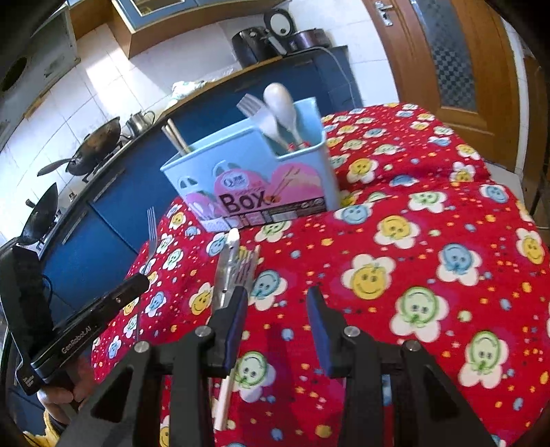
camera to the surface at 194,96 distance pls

It's about 565 mm away.

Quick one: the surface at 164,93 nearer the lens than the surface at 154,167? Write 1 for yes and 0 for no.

0

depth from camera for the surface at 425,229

That's 142 mm.

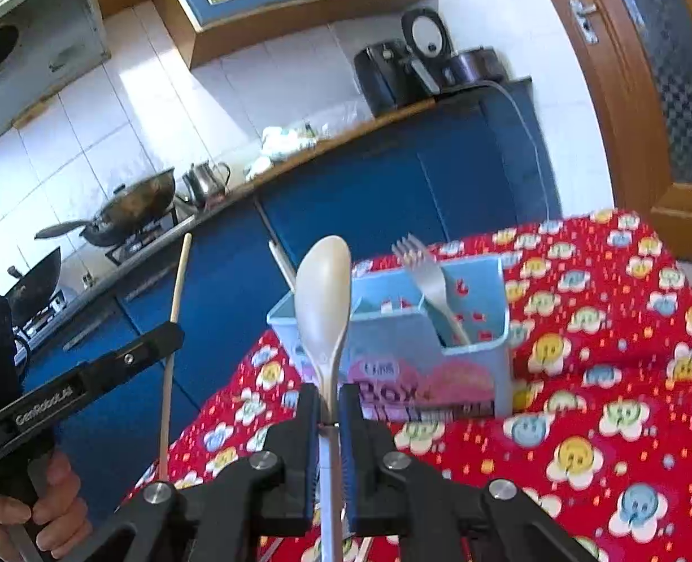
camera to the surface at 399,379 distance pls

It's about 248 mm away.

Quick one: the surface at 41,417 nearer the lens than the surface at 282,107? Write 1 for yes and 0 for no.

1

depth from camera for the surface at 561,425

That's 194 mm.

